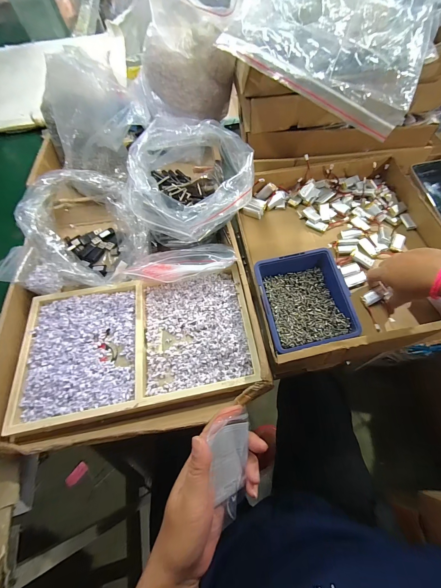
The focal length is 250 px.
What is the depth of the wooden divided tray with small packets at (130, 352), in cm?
37.9
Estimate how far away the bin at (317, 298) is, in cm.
38.4
